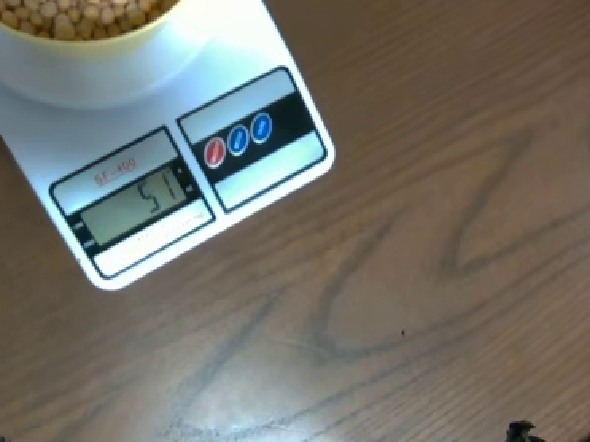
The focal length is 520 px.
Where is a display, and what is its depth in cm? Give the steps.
Position in the image: (148, 199)
Endpoints: (90, 230), (178, 182)
Span in pixels = √((178 - 90)² + (230 - 182)²) = 100 px
Physical span ≈ 5.2 cm
Depth = focal length × physical span / span in pixels = 520 × 5.2 / 100 = 27.0 cm
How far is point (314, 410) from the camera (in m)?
0.309
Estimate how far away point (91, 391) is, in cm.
28.3
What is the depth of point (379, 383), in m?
0.317
